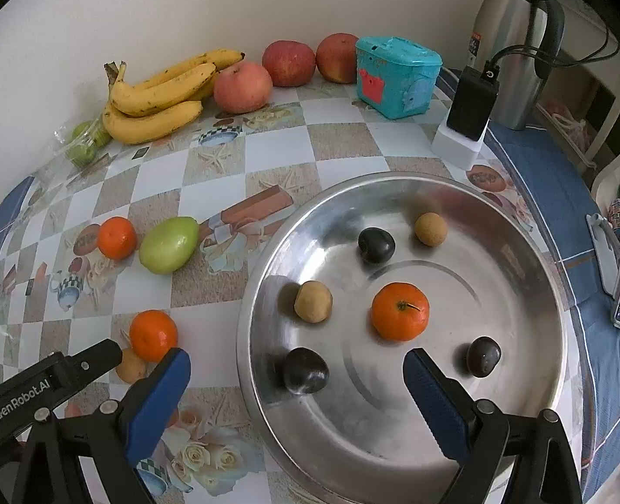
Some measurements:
* **the spot at column 121, row 265 vs the spot at column 276, row 261 closest:** spot at column 276, row 261
* **the spot at column 222, row 115 depth (centimetres):** 30.5
* **depth to the spot at column 339, row 257 (centimetres):** 19.5
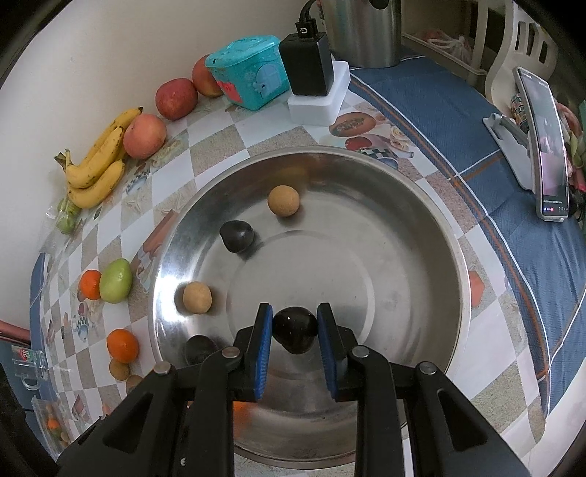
* **the spot at column 217, row 348 vs the spot at column 134, row 248 closest:** spot at column 217, row 348
* **the spot at column 431, row 105 depth (centimetres):** 19.3
* **depth to the spot at column 309, row 177 (centimetres):** 17.8
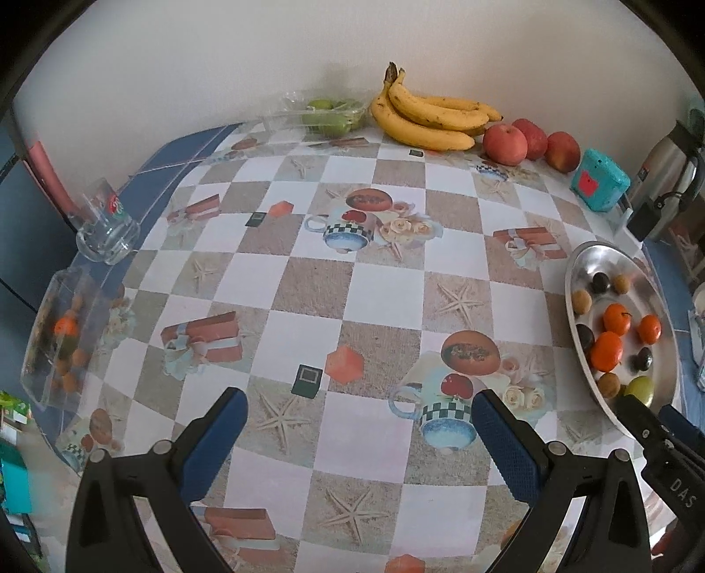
* **the spot at column 512, row 471 vs the spot at column 280, row 401 closest:** spot at column 512, row 471
* **the spot at column 162, row 225 depth (centimetres):** 31.0
* **depth to the spot at column 354, row 460 (centimetres):** 17.6
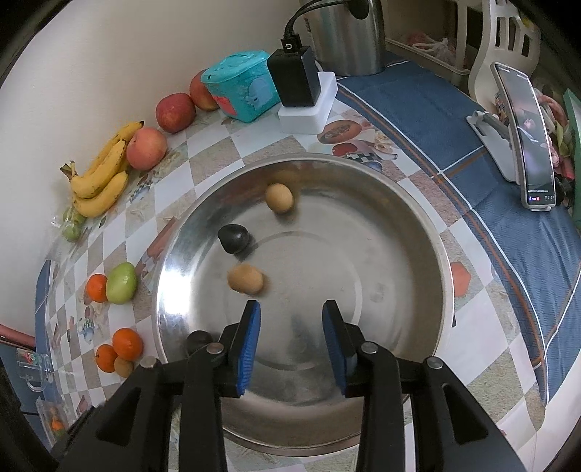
* **the spot at column 241, row 348 vs the spot at column 274, row 163 closest:** spot at column 241, row 348
* **the spot at column 470, row 331 depth (centimetres):** 12.4
* **depth to the spot at column 381, row 197 (centimetres):** 15.9
